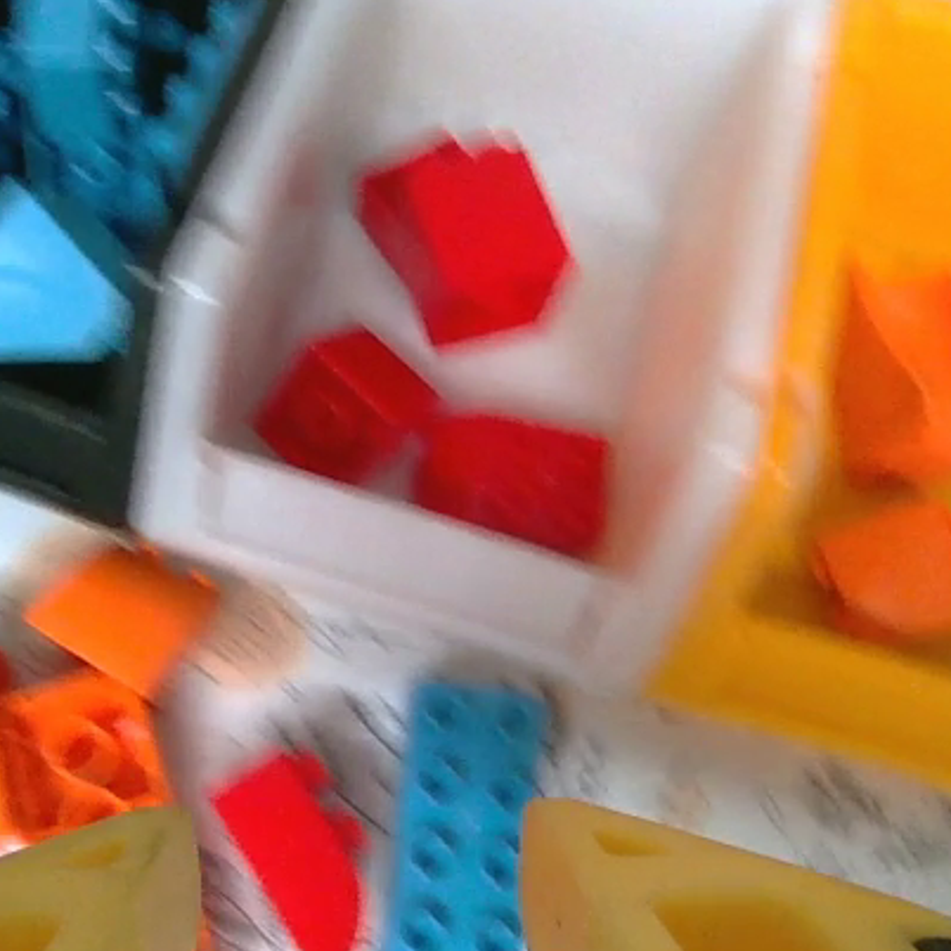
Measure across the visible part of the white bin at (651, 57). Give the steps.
True size ≈ 12.2 cm
Edge pixels: (194, 214), (775, 339)
Size in the image = √((775 − 194)² + (339 − 214)²) = 594 px
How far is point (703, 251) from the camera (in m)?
0.234
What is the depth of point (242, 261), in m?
0.193
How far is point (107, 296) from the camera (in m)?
0.210
